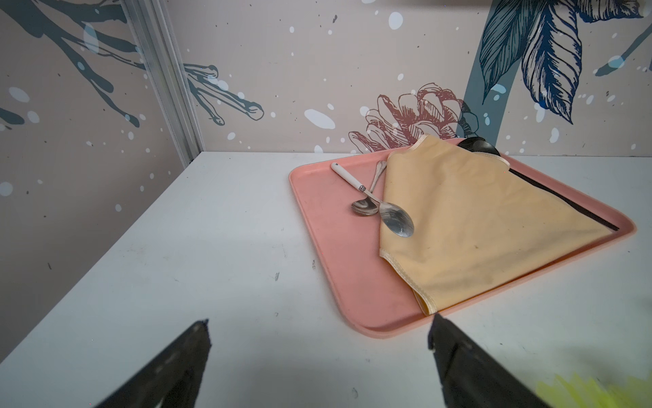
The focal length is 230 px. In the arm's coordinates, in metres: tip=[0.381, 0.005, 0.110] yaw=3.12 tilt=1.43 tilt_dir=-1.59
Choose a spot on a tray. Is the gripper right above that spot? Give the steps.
Tray: pixel (374, 298)
Where the gripper would land: below the picture
Error right in the picture ≈ 0.047 m
Error up in the picture ≈ 0.074 m
Picture right, in the arm's axes = (cos(yaw), sin(yaw)) = (cos(3.12), sin(3.12)) = (-1.000, 0.022)
Picture up, in the arm's axes = (-sin(yaw), cos(yaw)) = (-0.022, -1.000)
Move = error right · picture right + error up · picture up = 0.047 · (-1.000, 0.022) + 0.074 · (-0.022, -1.000) = (-0.049, -0.073) m
Goal = tip + move = (0.381, 0.005) + (-0.049, -0.073) = (0.332, -0.068) m
Distance to move = √((-0.049)² + (-0.073)²) = 0.088 m
Lined up (within 0.02 m)? 0.088 ≥ 0.02, so no
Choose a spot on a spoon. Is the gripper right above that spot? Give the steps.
Spoon: pixel (395, 217)
Where the gripper would land: below the picture
Error right in the picture ≈ 0.089 m
Error up in the picture ≈ 0.170 m
Picture right, in the arm's axes = (cos(yaw), sin(yaw)) = (cos(3.12), sin(3.12)) = (-1.000, 0.022)
Picture up, in the arm's axes = (-sin(yaw), cos(yaw)) = (-0.022, -1.000)
Move = error right · picture right + error up · picture up = 0.089 · (-1.000, 0.022) + 0.170 · (-0.022, -1.000) = (-0.093, -0.168) m
Goal = tip + move = (0.381, 0.005) + (-0.093, -0.168) = (0.288, -0.163) m
Distance to move = √((-0.093)² + (-0.168)²) = 0.192 m
Lined up (within 0.02 m)? 0.192 ≥ 0.02, so no
